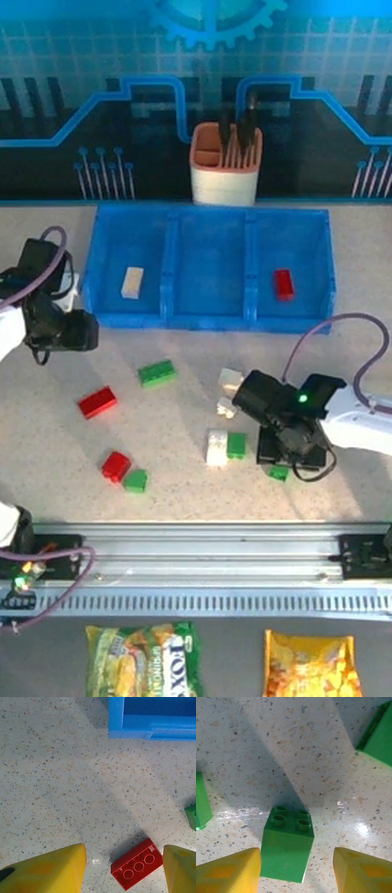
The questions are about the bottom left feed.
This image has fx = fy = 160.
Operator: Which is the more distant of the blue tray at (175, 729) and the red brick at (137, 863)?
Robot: The red brick
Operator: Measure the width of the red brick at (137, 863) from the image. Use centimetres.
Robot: 3.6 centimetres
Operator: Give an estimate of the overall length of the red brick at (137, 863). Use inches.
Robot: 2.5 inches
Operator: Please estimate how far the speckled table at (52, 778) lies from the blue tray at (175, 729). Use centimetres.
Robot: 14.9 centimetres
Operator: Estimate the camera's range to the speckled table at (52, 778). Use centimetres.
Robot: 19.5 centimetres
